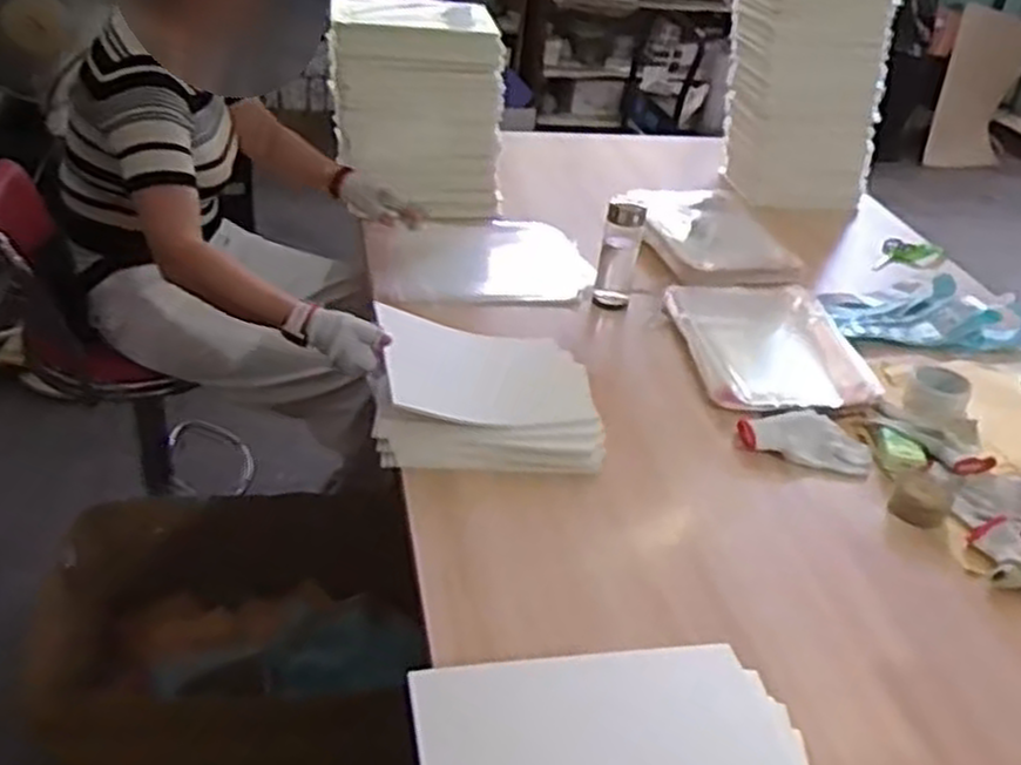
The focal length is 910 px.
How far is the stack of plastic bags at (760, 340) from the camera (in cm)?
138.9
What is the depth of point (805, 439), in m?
1.23
